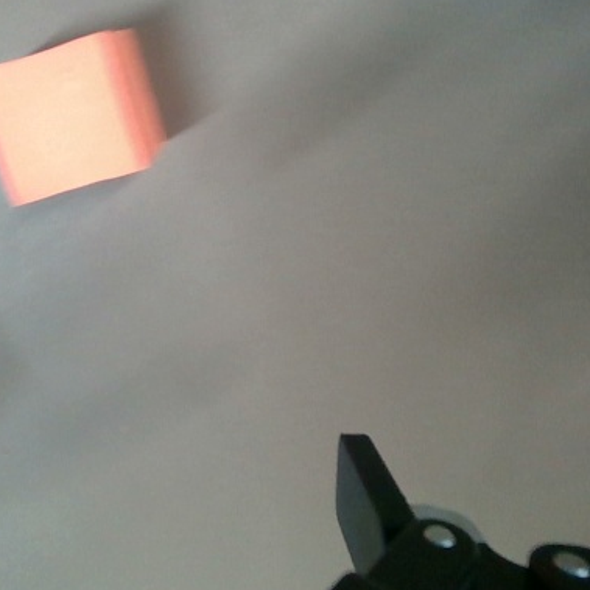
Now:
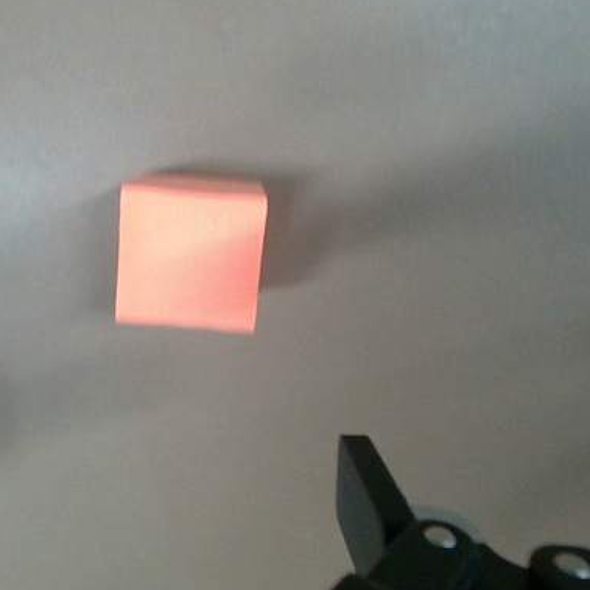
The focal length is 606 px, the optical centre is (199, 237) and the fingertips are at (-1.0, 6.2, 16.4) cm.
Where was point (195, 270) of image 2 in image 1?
[70, 128]
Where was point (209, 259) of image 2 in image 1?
[79, 112]
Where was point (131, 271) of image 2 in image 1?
[13, 150]
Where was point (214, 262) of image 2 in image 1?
[85, 113]
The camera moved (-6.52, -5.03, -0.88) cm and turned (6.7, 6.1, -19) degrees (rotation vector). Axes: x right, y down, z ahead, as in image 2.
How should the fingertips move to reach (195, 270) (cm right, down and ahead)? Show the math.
Same point in image 1: (70, 128)
Lens distortion: small
With the camera's turn undone = (70, 128) rotated by (-6.7, -6.1, 19) degrees = (37, 150)
Disparity in x = 37 - 195 = -158 px
Pixels from centre = 37 - 199 = -162 px
Depth = (focal length · move right - pixels from centre · move ahead) / disparity = (606 · (-6.52) - (-162) · (-0.88)) / (-158) = (-3951.12 - 142.56) / (-158) = -4093.68 / (-158) = 25.9 cm
Right of the camera = (x - centre x) · depth / focal length = (195 - 199) · 25.9 / 606 = -0.2 cm
Down from the camera = (y - centre y) · depth / focal length = (270 - 237) · 25.9 / 606 = 1.4 cm
From the fingertips = (right, down, depth) - fingertips = (-0.2, 1.4, 25.9) - (-1.0, 6.2, 16.4) = (0.8, -4.8, 9.5) cm
Between the fingers? no
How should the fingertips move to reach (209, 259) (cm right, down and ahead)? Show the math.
Same point in image 1: (79, 112)
Lens distortion: small
With the camera's turn undone = (79, 112) rotated by (-6.7, -6.1, 19) degrees = (51, 139)
Disparity in x = 51 - 209 = -158 px
Pixels from centre = 51 - 199 = -148 px
Depth = (focal length · move right - pixels from centre · move ahead) / disparity = (606 · (-6.52) - (-148) · (-0.88)) / (-158) = (-3951.12 - 130.24) / (-158) = -4081.36 / (-158) = 25.8 cm
Right of the camera = (x - centre x) · depth / focal length = (209 - 199) · 25.8 / 606 = 0.4 cm
Down from the camera = (y - centre y) · depth / focal length = (259 - 237) · 25.8 / 606 = 0.9 cm
From the fingertips = (right, down, depth) - fingertips = (0.4, 0.9, 25.8) - (-1.0, 6.2, 16.4) = (1.4, -5.3, 9.4) cm
Between the fingers? no
